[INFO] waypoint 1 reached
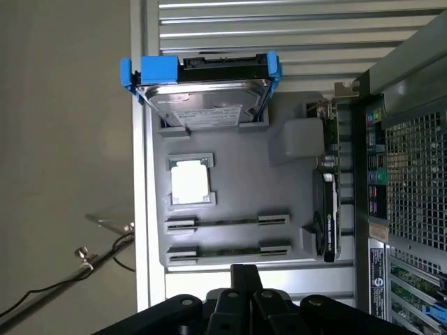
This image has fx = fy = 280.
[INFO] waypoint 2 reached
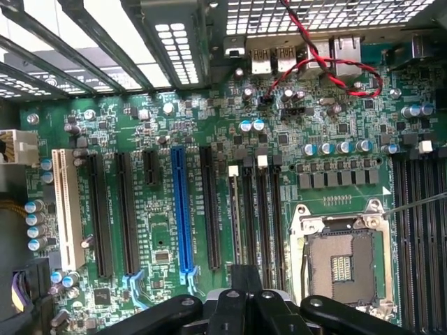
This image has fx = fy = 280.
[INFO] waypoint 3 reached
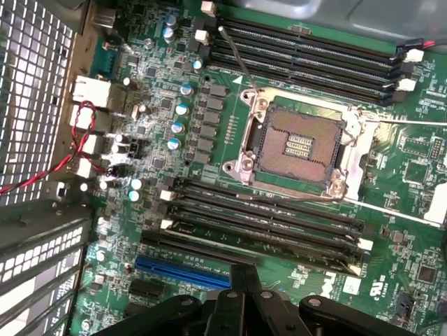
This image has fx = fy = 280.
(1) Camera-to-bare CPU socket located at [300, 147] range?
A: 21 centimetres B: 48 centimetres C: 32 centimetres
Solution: A: 21 centimetres
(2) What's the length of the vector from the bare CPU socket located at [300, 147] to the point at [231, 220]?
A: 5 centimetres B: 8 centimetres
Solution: B: 8 centimetres
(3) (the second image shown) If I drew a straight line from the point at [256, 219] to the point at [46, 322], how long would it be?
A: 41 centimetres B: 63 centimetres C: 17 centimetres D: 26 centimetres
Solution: C: 17 centimetres
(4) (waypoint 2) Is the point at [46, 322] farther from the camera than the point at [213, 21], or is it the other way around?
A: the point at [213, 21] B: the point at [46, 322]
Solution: B: the point at [46, 322]
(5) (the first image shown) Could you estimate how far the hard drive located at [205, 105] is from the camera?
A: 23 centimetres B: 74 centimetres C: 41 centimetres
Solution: A: 23 centimetres
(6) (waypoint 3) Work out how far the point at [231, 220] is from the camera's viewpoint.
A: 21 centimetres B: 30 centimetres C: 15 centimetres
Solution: A: 21 centimetres
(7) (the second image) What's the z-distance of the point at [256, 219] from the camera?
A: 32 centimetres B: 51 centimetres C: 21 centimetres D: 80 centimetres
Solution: C: 21 centimetres
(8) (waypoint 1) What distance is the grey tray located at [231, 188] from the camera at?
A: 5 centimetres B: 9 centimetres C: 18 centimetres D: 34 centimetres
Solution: D: 34 centimetres
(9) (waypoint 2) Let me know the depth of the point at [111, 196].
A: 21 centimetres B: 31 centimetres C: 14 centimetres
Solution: A: 21 centimetres
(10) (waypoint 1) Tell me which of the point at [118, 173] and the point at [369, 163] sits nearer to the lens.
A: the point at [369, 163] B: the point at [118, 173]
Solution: A: the point at [369, 163]
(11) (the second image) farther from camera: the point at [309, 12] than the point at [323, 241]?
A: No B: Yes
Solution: A: No
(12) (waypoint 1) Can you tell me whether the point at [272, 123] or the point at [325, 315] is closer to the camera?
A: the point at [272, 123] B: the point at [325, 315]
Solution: B: the point at [325, 315]
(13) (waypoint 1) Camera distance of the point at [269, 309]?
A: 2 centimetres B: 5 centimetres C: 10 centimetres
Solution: C: 10 centimetres
